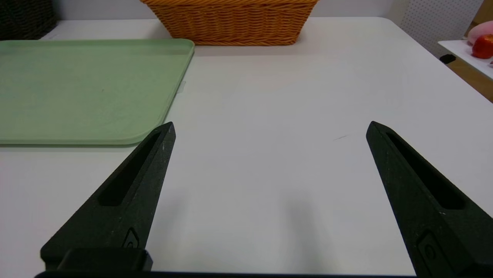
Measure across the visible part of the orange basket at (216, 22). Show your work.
Actual size ~ 23.8 cm
Edge pixels: (162, 22), (304, 22)
Size in the image = 304 - 162 = 142 px
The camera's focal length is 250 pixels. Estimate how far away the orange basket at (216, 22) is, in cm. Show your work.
Distance = focal length * actual size / size in the image = 250 * 23.8 / 142 = 41.9 cm
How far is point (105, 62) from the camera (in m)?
0.394
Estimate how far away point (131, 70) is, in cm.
37.1
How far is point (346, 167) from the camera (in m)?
0.235
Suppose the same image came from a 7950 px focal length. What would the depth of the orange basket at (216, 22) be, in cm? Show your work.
Distance = focal length * actual size / size in the image = 7950 * 23.8 / 142 = 1332.5 cm
